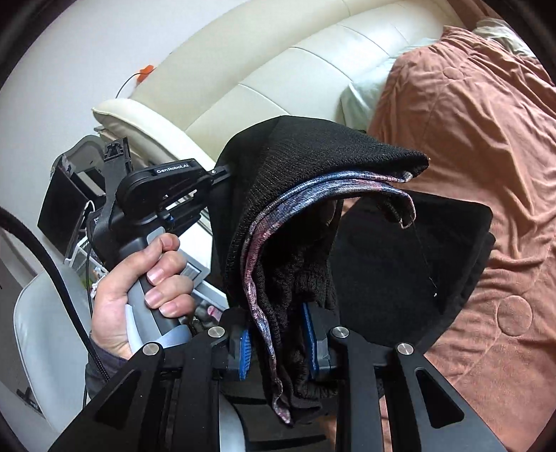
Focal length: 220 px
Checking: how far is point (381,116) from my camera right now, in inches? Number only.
12.3
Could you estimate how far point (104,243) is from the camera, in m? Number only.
0.133
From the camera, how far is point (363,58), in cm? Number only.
45.2
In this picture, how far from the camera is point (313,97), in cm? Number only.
46.4
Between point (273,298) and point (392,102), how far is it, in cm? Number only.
36.4
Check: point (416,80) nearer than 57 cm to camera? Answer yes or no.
yes
